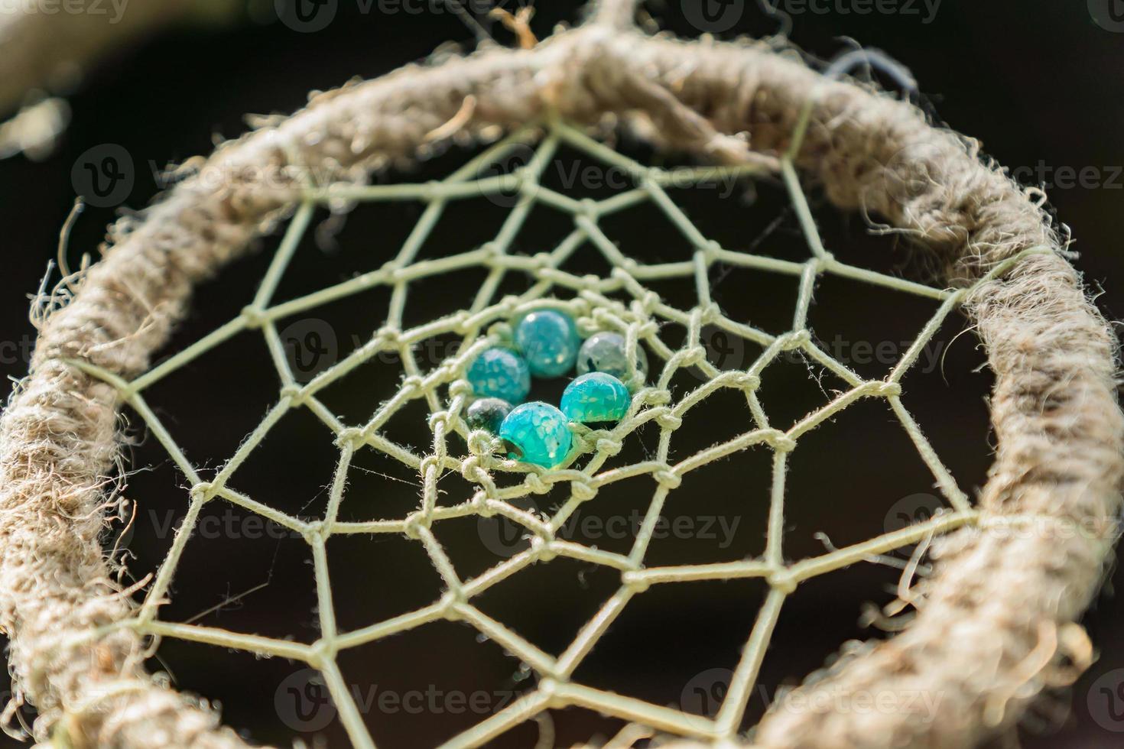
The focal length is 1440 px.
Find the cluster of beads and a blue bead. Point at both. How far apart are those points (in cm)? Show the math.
Cluster of beads: pixel (549, 361), depth: about 17.5 cm
Blue bead: pixel (536, 433), depth: about 15.9 cm
Difference across the image: about 0.8 cm
Depth difference = 17.5 - 15.9 = 1.6 cm
Distance = sqrt(difference across the image^2 + depth difference^2) = sqrt(0.8^2 + 1.6^2) = 1.8 cm
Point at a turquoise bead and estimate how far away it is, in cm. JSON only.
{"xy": [595, 399], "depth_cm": 16.3}
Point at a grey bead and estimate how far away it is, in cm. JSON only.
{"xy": [609, 356], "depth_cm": 17.1}
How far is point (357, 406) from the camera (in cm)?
21.2
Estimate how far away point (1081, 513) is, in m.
0.13
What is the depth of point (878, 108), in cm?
16.8
